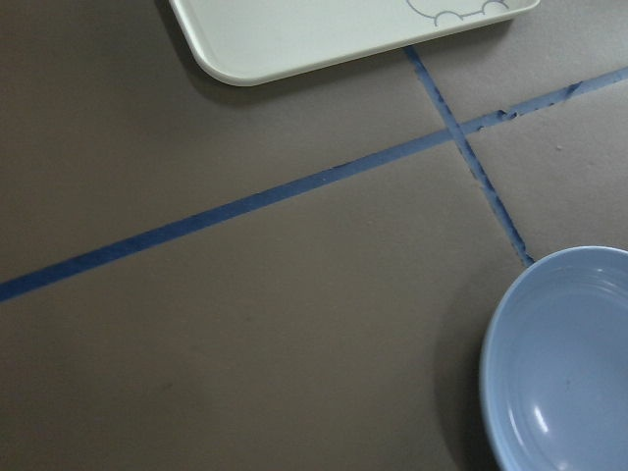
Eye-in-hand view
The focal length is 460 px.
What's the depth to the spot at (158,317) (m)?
0.261 m
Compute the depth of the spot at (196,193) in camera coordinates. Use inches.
11.2 in
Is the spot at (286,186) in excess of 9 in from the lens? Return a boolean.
True
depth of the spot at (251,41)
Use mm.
322 mm
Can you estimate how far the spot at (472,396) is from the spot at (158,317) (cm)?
19.9 cm
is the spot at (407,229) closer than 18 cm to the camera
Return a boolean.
False
